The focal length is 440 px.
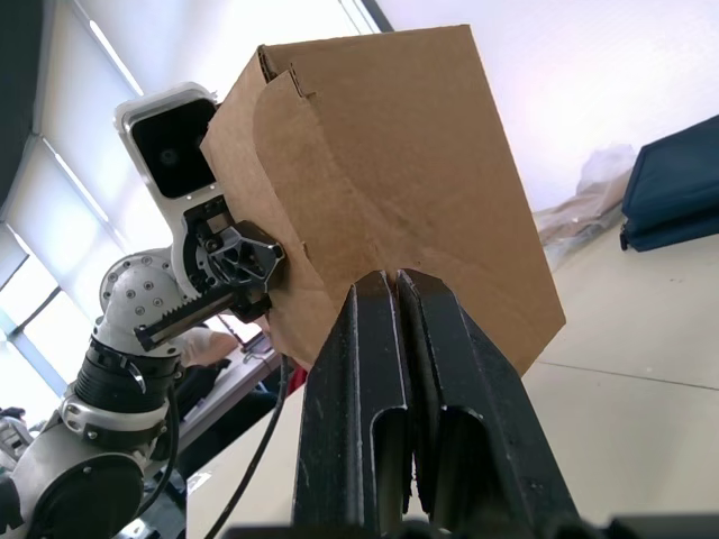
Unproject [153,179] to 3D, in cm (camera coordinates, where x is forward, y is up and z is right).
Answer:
(20.4, 4.1, -9.6)

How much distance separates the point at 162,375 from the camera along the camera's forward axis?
0.277m

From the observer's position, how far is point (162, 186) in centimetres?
20.6

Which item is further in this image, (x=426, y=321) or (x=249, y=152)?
(x=249, y=152)

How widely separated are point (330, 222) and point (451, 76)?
60 mm

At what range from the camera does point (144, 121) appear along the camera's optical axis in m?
0.195

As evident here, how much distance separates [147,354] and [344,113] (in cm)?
22.6

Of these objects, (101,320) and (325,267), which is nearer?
(325,267)

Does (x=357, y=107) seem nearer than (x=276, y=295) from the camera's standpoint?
Yes

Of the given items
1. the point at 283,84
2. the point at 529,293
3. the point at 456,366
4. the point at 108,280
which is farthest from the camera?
the point at 108,280

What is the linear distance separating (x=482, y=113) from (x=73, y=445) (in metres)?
0.290

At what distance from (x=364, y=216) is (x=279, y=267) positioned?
42 mm

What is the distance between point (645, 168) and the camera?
0.595m

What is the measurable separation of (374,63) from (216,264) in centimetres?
12.0

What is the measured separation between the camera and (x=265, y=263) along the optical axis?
0.142m

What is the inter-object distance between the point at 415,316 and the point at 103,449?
272 mm

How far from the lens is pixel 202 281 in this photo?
0.696ft

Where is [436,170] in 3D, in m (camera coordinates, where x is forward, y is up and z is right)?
(0.122, 0.027, 0.021)

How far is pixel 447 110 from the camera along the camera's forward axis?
0.415 feet

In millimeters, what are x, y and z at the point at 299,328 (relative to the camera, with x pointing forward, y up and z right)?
(158, -22, -21)

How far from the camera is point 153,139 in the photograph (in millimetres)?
200

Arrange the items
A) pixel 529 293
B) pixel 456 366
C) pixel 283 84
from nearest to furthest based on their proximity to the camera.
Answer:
pixel 456 366, pixel 283 84, pixel 529 293

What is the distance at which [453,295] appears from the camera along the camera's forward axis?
0.254 feet
